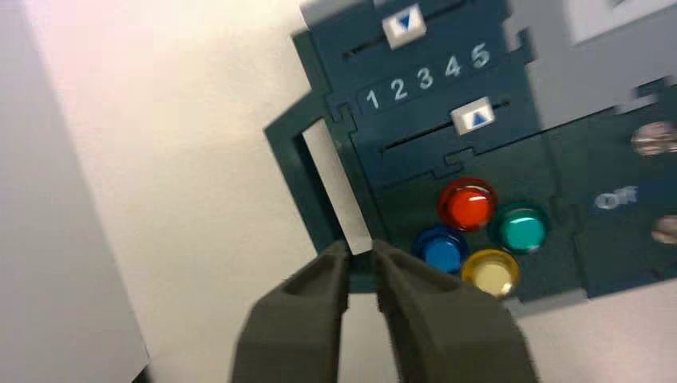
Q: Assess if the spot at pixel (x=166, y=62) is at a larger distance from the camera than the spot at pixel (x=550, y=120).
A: Yes.
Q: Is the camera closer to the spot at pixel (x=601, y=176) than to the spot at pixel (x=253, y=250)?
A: Yes.
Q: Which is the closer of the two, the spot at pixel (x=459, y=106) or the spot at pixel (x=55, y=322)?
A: spot at pixel (x=459, y=106)
